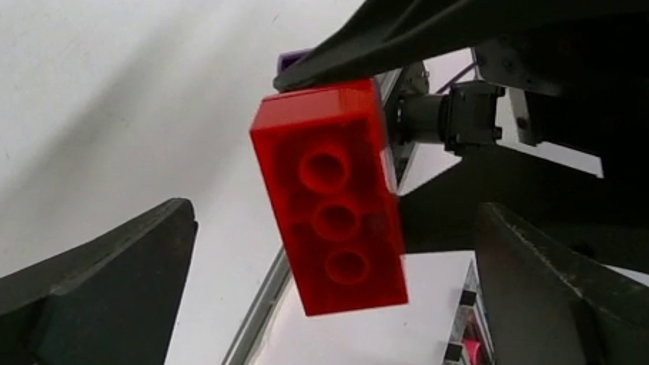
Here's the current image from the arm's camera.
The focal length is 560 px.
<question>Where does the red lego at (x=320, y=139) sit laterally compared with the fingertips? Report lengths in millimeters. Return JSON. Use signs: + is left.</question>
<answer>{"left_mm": 3}</answer>
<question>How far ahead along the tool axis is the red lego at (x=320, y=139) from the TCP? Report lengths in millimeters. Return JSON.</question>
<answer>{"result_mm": 11}</answer>
